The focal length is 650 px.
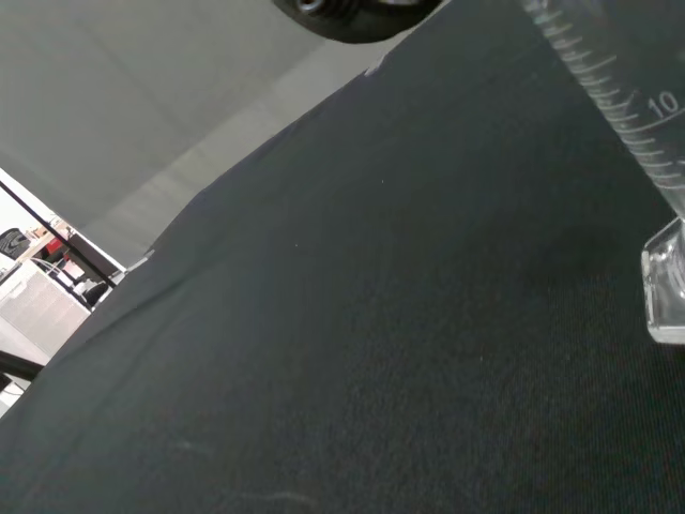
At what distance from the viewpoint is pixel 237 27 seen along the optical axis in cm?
128.7

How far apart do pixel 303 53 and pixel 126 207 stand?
2.292 ft

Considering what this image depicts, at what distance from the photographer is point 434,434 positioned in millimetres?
173

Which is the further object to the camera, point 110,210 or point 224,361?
point 110,210

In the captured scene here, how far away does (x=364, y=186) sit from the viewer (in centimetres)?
38.5

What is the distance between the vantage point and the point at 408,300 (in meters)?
0.239

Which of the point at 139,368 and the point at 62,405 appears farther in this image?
the point at 62,405

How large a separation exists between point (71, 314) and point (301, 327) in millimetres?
2353

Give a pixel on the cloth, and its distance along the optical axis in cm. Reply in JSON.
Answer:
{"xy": [353, 353], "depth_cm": 23.7}

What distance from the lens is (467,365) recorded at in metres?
0.185

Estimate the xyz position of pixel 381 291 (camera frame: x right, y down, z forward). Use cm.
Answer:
(1.4, 1.4, 26.0)

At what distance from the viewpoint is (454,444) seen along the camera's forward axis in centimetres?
16.5

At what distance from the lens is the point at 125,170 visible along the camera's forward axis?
1.626 m

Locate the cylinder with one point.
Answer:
(621, 102)

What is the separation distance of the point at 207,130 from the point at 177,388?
1220mm

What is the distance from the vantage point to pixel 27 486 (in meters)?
0.386

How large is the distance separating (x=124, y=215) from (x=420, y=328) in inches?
64.54

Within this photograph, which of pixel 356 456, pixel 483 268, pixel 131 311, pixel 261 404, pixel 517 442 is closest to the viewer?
pixel 517 442

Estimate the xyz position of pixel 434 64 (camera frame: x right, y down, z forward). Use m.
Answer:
(0.068, -0.149, 0.504)
